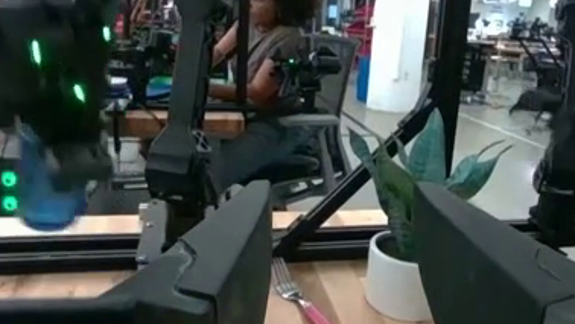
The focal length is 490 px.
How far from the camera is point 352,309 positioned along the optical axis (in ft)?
2.01

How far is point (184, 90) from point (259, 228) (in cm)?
47.3

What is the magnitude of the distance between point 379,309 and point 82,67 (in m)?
0.43

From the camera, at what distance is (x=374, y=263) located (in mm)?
604

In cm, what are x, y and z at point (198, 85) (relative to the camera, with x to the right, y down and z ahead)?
(-9.6, -8.3, 53.5)

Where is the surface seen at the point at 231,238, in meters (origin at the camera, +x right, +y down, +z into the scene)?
(-0.009, 0.012, 0.078)

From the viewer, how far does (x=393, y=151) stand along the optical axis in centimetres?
68.2

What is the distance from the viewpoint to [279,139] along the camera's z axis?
181.9 cm

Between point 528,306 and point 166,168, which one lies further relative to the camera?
point 166,168

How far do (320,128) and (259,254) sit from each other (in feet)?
5.95

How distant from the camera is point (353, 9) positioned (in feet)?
17.13

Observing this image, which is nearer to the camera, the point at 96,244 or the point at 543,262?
the point at 543,262

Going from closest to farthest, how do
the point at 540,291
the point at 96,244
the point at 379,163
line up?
the point at 540,291, the point at 379,163, the point at 96,244

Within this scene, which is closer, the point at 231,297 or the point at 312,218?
the point at 231,297

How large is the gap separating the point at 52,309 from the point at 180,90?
51.9 centimetres

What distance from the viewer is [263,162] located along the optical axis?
1.82m

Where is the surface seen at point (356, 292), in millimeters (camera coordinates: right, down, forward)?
(90, 167, 647)

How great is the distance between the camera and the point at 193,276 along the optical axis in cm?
6.7

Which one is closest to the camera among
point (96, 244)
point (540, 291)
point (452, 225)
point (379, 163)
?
point (540, 291)

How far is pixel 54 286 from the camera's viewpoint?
2.075 feet

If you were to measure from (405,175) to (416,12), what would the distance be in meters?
4.49

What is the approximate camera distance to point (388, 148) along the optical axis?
0.68 metres
